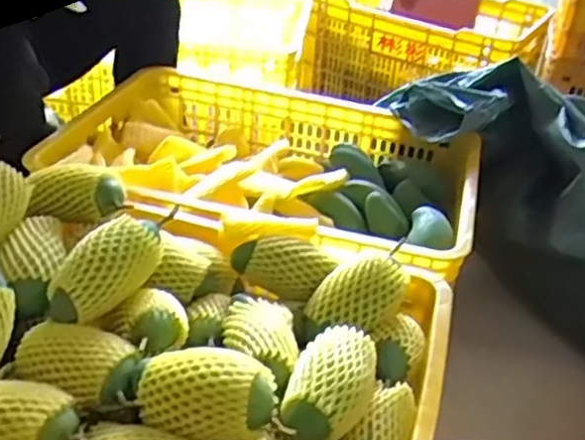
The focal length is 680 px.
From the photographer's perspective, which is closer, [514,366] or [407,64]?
[514,366]

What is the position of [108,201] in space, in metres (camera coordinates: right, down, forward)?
(-0.209, -0.021, 0.788)

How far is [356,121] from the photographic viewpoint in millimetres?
1154

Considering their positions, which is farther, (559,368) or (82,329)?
(559,368)

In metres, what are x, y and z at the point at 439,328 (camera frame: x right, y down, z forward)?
(0.153, 0.112, 0.690)

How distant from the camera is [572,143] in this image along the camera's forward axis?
1.015 m

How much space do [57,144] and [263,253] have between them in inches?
16.04

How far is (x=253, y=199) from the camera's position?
94.9 cm

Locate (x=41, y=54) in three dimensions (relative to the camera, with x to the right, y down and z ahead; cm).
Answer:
(-34.2, -22.6, 95.3)

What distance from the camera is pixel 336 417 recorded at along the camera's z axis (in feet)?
1.819

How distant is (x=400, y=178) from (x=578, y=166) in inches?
11.20

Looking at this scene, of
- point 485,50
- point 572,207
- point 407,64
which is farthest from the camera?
point 407,64

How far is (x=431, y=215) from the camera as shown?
915 mm

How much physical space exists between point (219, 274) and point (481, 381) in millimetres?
614

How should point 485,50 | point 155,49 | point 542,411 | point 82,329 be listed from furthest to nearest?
point 485,50, point 155,49, point 542,411, point 82,329

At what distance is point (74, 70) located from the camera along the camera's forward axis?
42.48 inches

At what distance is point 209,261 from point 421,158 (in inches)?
20.12

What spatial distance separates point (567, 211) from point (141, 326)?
66.4 cm

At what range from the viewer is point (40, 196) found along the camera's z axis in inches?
30.13

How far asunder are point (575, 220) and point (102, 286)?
0.693 meters

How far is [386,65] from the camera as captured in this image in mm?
1667

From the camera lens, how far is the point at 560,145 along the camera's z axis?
3.368 ft

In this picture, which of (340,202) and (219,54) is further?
(219,54)
